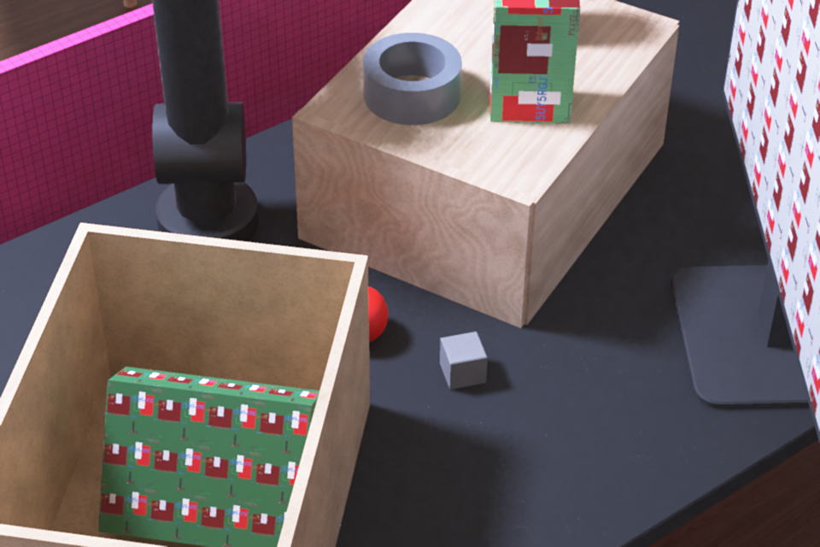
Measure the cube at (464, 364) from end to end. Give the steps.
Real span ~ 5.6 cm
Endpoints: (459, 335), (468, 386)
Span in pixels = sqrt((468 - 459)**2 + (386 - 335)**2) = 52 px
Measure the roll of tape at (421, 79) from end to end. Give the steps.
Real span ~ 11.0 cm
Endpoints: (363, 79), (460, 79)
Span in pixels = 460 - 363 = 97 px
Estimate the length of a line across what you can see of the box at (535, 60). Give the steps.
Real span ~ 9.2 cm
Endpoints: (491, 59), (575, 62)
Span in pixels = sqrt((575 - 491)**2 + (62 - 59)**2) = 84 px
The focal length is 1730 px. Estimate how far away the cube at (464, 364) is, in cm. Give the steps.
Depth = focal length * real span / span in pixels = 1730 * 5.6 / 52 = 186.3 cm
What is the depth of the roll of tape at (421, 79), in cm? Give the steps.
Depth = focal length * real span / span in pixels = 1730 * 11.0 / 97 = 196.2 cm
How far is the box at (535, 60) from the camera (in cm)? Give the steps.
Depth = focal length * real span / span in pixels = 1730 * 9.2 / 84 = 189.5 cm
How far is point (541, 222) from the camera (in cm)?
190.1
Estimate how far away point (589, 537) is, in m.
1.76
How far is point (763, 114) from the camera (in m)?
1.90
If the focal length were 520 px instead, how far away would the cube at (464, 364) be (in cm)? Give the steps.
Depth = focal length * real span / span in pixels = 520 * 5.6 / 52 = 56.0 cm
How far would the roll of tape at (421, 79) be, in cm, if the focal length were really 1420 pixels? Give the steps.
Depth = focal length * real span / span in pixels = 1420 * 11.0 / 97 = 161.0 cm
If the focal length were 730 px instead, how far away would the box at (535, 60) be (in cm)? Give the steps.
Depth = focal length * real span / span in pixels = 730 * 9.2 / 84 = 80.0 cm
